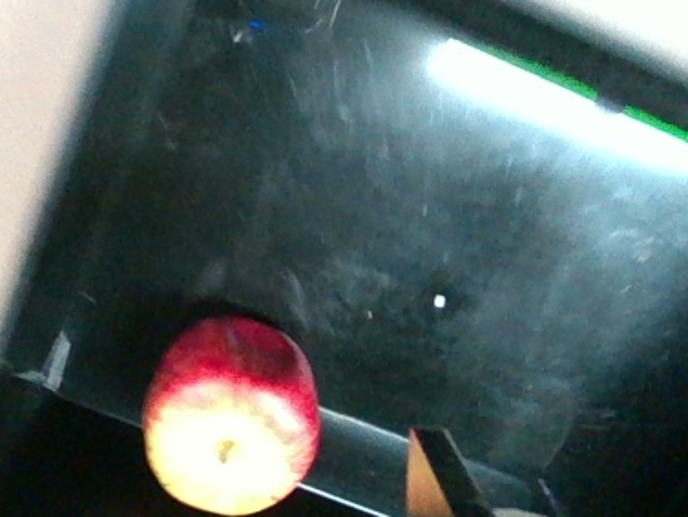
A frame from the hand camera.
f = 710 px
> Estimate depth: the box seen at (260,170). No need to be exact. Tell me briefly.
Roughly 11 in from the viewpoint.
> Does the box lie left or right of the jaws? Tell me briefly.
Hmm, right.
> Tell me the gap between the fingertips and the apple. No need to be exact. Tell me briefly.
Estimated at 3 in.
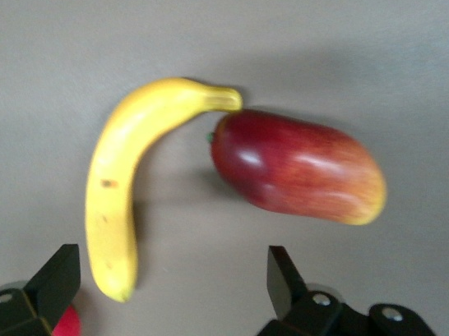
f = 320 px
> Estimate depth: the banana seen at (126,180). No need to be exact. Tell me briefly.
Roughly 9 in from the viewpoint.
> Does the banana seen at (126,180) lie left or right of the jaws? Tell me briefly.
Hmm, left.
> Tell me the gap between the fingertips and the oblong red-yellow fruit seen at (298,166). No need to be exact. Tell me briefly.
Estimated at 4 in.
